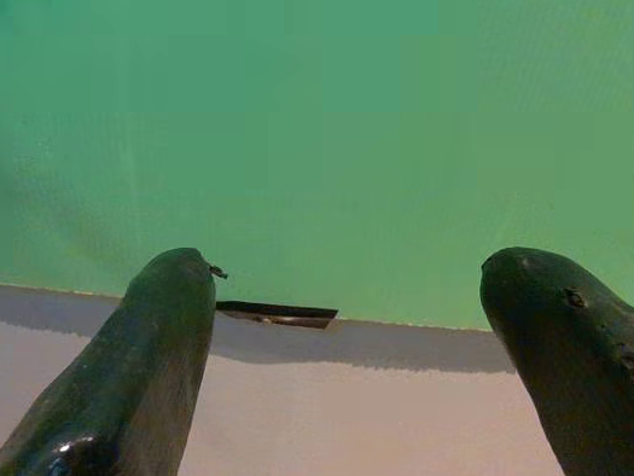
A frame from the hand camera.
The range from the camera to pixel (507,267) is 9 cm.
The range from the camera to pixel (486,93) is 18 cm.
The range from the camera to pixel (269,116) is 18 cm.
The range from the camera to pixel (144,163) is 19 cm.
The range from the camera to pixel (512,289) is 9 cm.
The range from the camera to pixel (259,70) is 18 cm.
